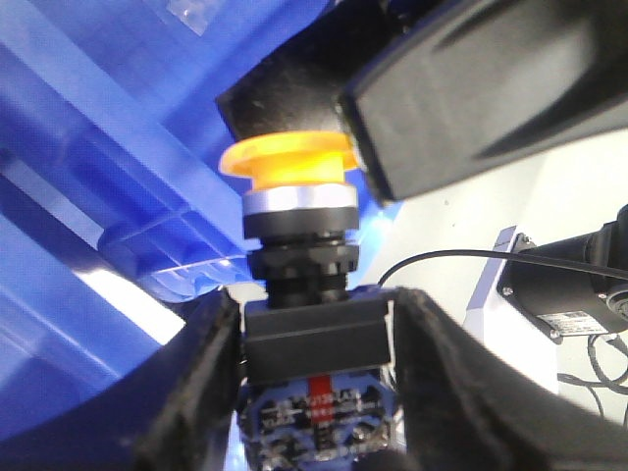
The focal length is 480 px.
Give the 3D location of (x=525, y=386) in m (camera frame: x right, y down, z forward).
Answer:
(0.032, 0.027, 0.075)

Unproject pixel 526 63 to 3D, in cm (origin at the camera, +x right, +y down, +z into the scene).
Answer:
(3.5, -2.5, 8.0)

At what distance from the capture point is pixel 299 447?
103 millimetres

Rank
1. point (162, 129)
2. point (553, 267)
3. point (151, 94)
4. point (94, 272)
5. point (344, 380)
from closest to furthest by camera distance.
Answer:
point (344, 380) → point (162, 129) → point (94, 272) → point (151, 94) → point (553, 267)

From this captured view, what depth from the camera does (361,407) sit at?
0.338ft

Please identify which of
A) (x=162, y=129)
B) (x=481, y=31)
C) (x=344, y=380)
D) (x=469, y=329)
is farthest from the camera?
(x=469, y=329)

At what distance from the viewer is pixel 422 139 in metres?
0.077

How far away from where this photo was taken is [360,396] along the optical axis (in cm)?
10.3

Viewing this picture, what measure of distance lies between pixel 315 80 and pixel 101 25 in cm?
23.9

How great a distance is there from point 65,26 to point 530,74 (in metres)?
0.307

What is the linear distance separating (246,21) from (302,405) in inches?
13.67

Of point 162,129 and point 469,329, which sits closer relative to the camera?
point 162,129

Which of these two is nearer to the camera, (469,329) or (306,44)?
(306,44)

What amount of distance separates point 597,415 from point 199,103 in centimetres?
32.6

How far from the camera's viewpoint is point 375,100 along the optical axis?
7.4cm

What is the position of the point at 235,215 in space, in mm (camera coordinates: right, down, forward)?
(-28, 1, 167)

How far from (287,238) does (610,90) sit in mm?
67

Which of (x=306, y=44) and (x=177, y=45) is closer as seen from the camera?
(x=306, y=44)

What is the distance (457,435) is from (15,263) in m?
0.118

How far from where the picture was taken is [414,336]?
10.0 cm

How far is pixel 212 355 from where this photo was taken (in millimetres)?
91

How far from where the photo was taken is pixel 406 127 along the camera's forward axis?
0.249ft

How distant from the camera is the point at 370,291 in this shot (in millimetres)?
111
